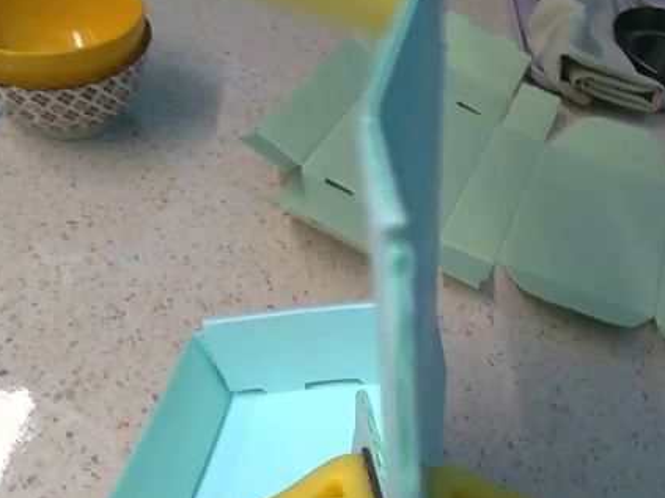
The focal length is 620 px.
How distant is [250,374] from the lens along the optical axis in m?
0.255

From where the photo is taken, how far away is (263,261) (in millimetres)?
368

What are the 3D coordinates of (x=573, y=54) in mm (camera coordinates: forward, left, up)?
(464, -186, 151)

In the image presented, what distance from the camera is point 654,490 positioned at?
0.289 metres

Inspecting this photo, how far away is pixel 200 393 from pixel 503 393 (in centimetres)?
16.3

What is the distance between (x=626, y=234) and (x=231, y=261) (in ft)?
0.869

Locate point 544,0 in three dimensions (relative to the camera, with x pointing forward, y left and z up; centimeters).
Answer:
(53.2, -18.7, 21.9)

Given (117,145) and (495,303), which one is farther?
(117,145)

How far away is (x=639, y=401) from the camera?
12.75 inches

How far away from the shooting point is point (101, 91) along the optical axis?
37.4 centimetres

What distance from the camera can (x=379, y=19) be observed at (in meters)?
0.119

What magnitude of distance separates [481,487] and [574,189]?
399mm

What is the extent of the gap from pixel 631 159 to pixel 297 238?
0.270 meters

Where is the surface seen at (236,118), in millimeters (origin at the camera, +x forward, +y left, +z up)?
(455, 68, 93)

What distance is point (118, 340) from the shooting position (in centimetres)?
32.5

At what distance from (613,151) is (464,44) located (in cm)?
15.6

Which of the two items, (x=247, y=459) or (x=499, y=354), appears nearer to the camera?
(x=247, y=459)

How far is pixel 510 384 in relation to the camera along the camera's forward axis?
32.5 cm

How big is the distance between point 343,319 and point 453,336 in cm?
13.1

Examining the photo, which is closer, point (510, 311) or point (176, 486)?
point (176, 486)

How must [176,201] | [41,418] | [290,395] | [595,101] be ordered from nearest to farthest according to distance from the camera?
[290,395] < [41,418] < [176,201] < [595,101]

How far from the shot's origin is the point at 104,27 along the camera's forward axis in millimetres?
420

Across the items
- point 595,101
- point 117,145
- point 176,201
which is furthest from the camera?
point 595,101
